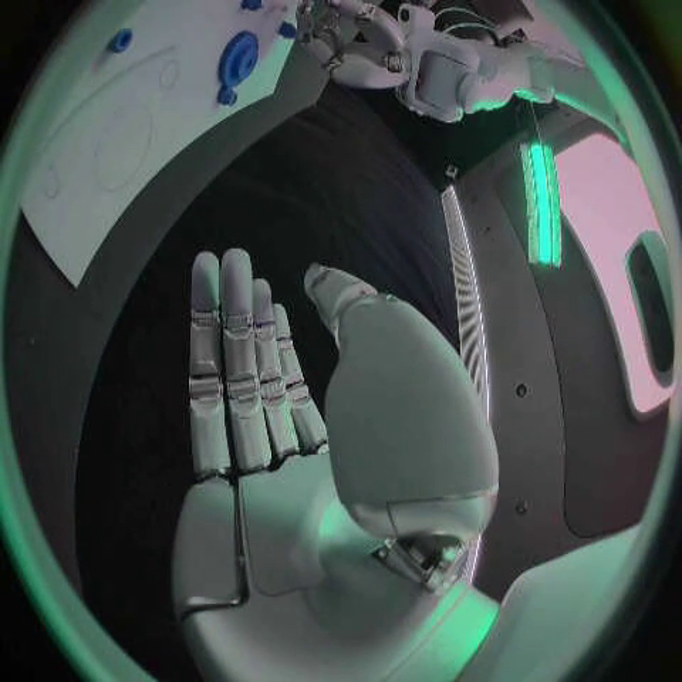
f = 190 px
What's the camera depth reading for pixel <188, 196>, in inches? 8.3 in
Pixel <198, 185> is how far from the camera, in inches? 8.7 in
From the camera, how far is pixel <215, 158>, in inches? 8.7 in
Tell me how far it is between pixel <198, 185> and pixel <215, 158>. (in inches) 1.8 in
